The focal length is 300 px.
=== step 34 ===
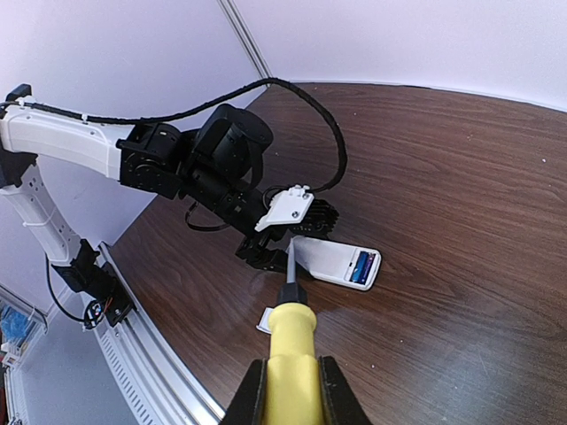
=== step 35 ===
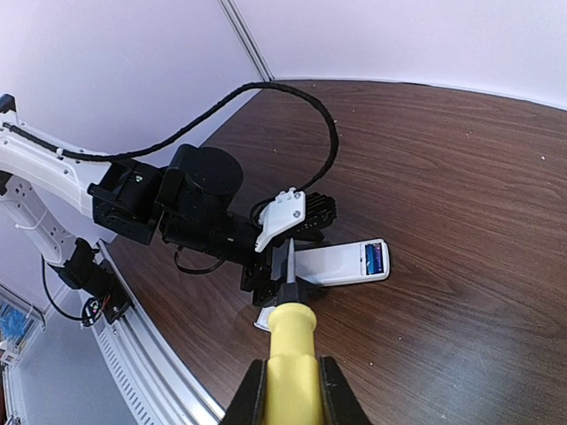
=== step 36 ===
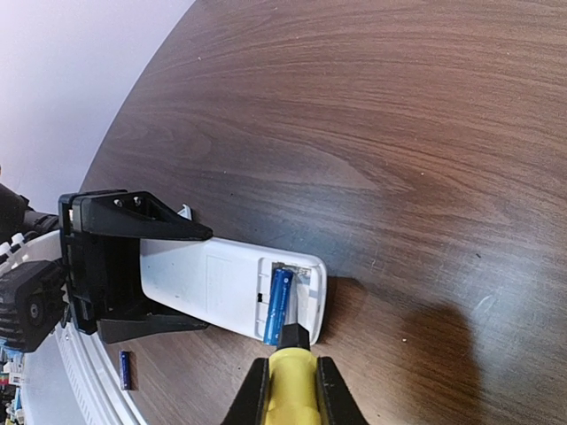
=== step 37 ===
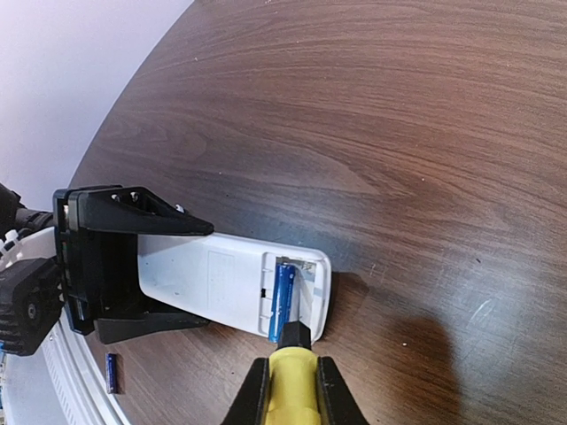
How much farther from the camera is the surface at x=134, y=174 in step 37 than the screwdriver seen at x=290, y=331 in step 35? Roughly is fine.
26 cm
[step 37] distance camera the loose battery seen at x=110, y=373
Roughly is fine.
23 cm
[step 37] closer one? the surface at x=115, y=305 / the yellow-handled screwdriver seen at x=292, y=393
the yellow-handled screwdriver seen at x=292, y=393
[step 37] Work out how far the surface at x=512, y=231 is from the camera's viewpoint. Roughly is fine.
13 cm
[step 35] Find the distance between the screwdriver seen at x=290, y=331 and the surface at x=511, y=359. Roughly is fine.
29 cm
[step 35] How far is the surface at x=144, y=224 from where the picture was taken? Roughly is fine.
29 cm
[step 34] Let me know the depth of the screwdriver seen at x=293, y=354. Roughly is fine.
9 cm
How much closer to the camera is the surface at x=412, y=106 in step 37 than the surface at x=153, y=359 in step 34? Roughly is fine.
22 cm
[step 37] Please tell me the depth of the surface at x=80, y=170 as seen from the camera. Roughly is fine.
51 cm
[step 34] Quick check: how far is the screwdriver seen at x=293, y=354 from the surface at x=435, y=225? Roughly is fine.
35 cm
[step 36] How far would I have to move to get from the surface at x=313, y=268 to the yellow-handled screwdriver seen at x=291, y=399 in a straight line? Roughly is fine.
8 cm
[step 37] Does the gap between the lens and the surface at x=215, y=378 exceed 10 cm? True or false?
true
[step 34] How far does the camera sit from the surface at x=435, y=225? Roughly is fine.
37 cm
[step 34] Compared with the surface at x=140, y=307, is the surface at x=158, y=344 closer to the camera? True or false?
true
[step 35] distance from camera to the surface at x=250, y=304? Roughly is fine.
41 cm
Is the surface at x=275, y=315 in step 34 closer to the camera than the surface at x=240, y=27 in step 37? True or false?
true
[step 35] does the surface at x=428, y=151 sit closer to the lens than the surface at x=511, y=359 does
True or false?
false
